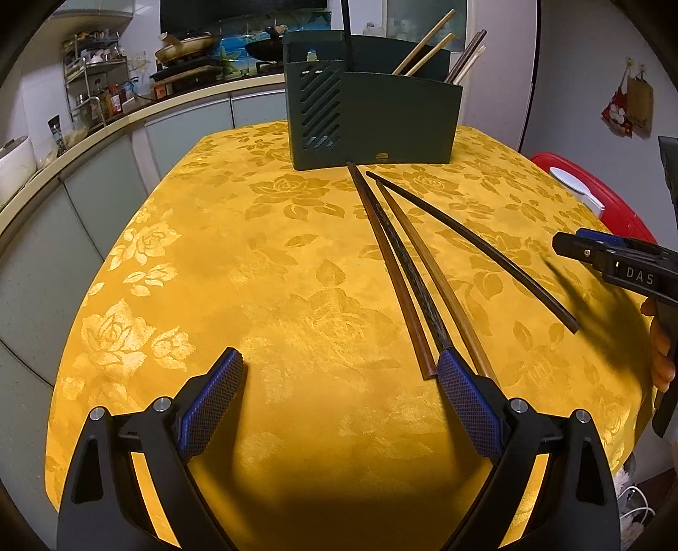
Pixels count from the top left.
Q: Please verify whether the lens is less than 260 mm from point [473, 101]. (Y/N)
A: N
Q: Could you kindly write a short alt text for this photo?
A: A gripper reaches toward loose chopsticks in front of a dark holder on a kitchen table.
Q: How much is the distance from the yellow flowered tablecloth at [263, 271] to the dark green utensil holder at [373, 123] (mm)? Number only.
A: 208
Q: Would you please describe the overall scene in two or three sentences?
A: A table with a shiny yellow floral cloth stands in a kitchen, with four loose chopsticks lying on it in front of a dark holder that has more sticks in it. Gripper jaws reach in from the bottom, and a hand with another black gripper-like device is at the right. Counters, pans and a small rack of bottles are visible in the background.
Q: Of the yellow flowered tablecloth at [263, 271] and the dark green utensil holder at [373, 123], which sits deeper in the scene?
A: dark green utensil holder
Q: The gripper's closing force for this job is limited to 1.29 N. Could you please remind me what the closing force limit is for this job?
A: 1.29 N
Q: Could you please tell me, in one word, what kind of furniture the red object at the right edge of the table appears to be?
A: Chair
